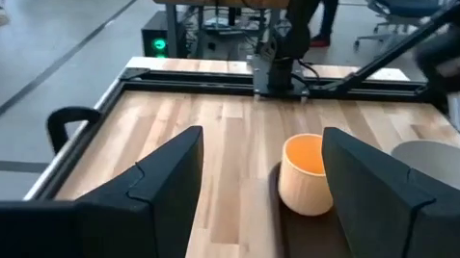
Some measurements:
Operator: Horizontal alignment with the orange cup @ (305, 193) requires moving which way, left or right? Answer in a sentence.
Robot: Relative to the end effector, the orange cup @ (305, 193) falls on the right.
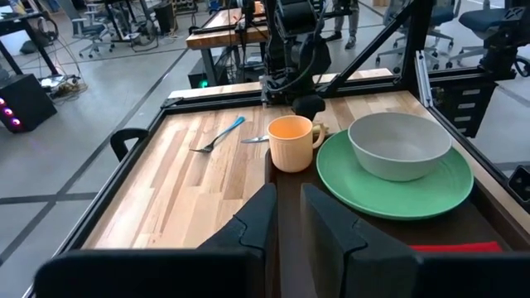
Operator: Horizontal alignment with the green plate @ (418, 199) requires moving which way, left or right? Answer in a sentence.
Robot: Relative to the end effector, the green plate @ (418, 199) falls on the right.
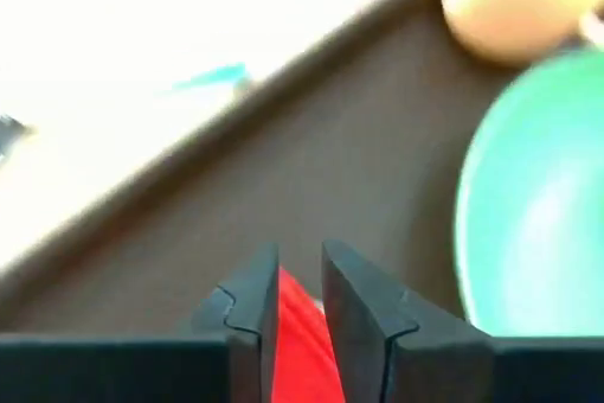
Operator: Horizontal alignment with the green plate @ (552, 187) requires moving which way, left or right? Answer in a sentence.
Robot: Relative to the end effector, the green plate @ (552, 187) falls on the right.
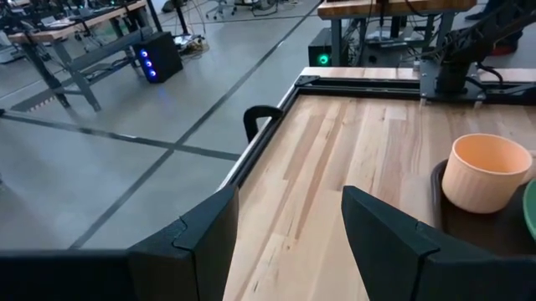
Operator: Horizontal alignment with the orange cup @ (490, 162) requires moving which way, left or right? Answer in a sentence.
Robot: Relative to the end effector, the orange cup @ (490, 162) falls on the right.
